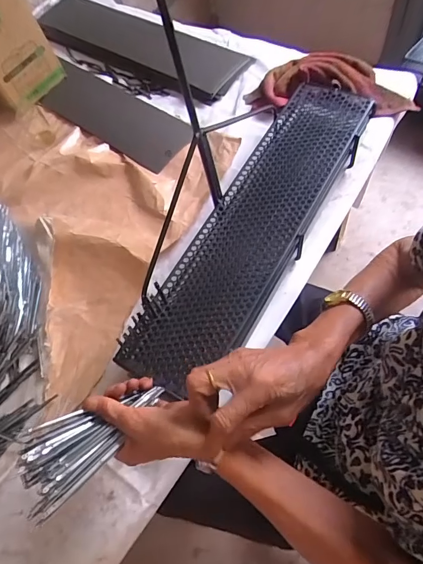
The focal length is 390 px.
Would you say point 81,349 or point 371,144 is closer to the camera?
point 81,349

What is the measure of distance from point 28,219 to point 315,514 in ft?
2.48

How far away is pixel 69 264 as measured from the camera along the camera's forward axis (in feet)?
2.45

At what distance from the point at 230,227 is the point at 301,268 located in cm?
14.8

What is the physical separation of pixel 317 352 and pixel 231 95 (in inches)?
27.19

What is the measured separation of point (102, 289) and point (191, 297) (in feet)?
0.65

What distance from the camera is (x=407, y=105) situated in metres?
0.77

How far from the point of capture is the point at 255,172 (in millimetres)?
677

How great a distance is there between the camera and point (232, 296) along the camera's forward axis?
0.59 metres

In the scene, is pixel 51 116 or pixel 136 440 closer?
pixel 136 440

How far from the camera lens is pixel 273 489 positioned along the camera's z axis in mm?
366

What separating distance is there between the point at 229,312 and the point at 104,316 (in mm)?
243

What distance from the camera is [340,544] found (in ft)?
1.19

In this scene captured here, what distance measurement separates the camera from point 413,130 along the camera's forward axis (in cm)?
132.4

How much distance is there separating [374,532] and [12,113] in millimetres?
1136

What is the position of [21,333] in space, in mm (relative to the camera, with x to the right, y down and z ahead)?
(-329, 90, 681)

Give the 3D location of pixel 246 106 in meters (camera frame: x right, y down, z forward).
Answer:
(0.075, -0.375, 0.838)

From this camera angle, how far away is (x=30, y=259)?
0.78m

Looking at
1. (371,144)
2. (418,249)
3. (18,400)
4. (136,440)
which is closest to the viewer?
(136,440)

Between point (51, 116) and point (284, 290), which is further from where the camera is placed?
point (51, 116)

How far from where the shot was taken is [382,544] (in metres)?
0.36

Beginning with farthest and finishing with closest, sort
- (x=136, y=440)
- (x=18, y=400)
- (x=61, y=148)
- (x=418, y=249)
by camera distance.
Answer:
1. (x=61, y=148)
2. (x=18, y=400)
3. (x=418, y=249)
4. (x=136, y=440)

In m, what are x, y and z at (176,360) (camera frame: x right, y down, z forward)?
(-0.048, 0.109, 0.542)
